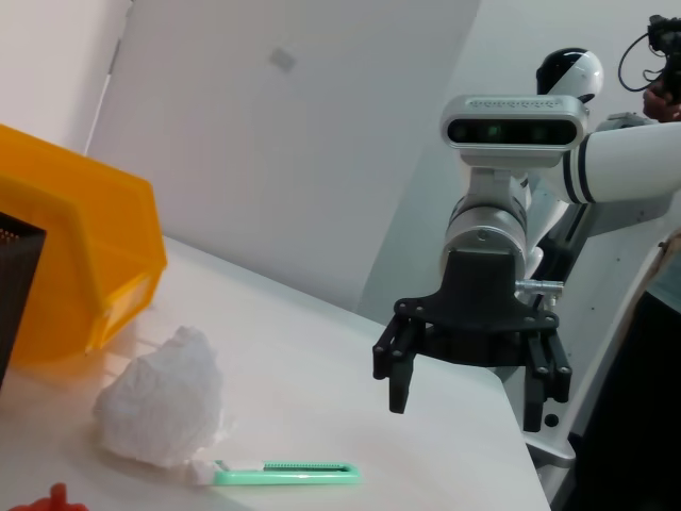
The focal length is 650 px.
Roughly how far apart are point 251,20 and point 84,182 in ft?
1.277

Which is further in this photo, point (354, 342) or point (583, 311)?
point (583, 311)

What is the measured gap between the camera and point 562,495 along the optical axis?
6.253 feet

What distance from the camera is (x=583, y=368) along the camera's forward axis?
6.820 feet

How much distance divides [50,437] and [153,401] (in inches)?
2.42

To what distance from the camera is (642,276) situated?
1.997 meters

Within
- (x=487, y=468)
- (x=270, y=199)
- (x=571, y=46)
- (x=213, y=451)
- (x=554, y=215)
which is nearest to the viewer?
(x=213, y=451)

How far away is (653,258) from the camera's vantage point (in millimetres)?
1984

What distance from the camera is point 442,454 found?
543 millimetres

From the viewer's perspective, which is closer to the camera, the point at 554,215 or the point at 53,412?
the point at 53,412

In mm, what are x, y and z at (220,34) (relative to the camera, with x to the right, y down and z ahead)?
(-141, -282, 820)

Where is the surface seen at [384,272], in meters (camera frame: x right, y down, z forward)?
(0.221, 0.058, 2.759)

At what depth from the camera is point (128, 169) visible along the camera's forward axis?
33.90 inches

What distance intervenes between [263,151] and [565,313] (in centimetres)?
151.1

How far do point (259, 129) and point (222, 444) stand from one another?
50.1 centimetres

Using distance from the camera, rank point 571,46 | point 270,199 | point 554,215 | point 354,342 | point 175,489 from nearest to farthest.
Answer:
point 175,489, point 354,342, point 270,199, point 554,215, point 571,46

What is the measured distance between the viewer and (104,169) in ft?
1.702

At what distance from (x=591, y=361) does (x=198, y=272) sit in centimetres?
166.6

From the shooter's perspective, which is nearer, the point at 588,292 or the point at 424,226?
the point at 588,292

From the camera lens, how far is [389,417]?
1.874 ft

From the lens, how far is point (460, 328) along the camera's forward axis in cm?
37.9

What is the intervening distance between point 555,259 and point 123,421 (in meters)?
1.861

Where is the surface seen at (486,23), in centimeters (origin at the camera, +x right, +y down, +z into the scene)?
(60.2, -91.8, 255.6)
